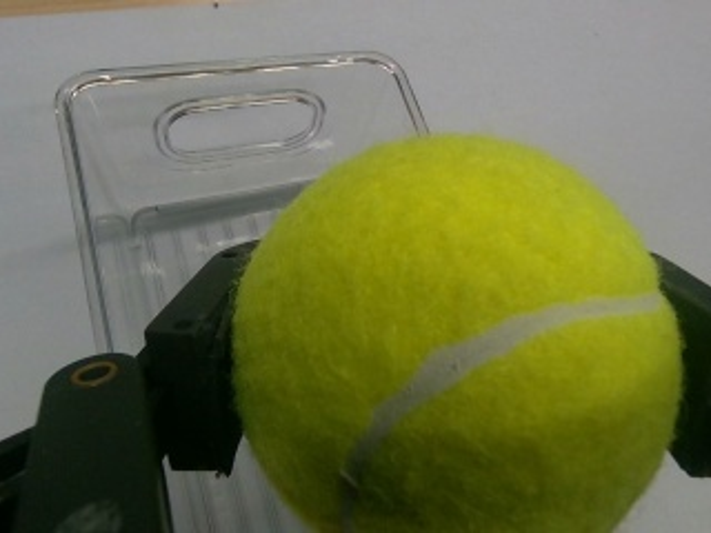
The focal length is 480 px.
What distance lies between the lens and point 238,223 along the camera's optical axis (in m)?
0.212

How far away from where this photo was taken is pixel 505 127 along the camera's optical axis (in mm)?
258

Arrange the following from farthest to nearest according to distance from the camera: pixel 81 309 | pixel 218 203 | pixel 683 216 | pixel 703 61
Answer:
pixel 703 61
pixel 683 216
pixel 218 203
pixel 81 309

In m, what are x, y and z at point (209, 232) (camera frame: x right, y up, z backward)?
(-0.061, 0.015, -0.208)

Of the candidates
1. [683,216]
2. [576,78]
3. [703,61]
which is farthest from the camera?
[703,61]

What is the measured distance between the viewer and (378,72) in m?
0.163

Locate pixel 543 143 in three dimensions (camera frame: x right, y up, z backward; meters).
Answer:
(0.104, 0.068, -0.260)

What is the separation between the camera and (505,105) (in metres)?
0.264

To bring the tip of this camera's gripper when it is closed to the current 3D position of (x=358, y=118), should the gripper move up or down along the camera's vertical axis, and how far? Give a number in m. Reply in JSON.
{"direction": "up", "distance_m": 0.061}

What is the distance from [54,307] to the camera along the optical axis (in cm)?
18.9

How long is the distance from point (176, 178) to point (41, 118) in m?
0.073

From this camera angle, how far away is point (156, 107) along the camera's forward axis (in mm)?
152

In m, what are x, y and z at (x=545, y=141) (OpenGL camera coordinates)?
(0.105, 0.069, -0.260)

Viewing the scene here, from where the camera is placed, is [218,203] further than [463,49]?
No

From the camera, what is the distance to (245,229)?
0.211 m

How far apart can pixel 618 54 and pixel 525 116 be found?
9.7 centimetres

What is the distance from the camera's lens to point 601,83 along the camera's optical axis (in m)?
0.286

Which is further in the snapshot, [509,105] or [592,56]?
[592,56]

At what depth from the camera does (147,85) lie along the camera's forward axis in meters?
0.142

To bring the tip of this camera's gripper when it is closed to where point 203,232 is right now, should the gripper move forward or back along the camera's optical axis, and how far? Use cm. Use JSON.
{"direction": "forward", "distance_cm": 9.6}

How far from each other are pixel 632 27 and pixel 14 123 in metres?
0.358

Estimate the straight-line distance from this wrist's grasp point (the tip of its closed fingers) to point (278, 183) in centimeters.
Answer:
12.6

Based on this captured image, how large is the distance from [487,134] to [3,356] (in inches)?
9.28

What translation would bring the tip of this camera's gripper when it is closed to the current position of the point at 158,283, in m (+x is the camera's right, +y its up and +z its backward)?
(-0.094, -0.005, -0.086)

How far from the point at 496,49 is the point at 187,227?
20.2cm

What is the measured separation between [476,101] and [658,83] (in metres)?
0.135
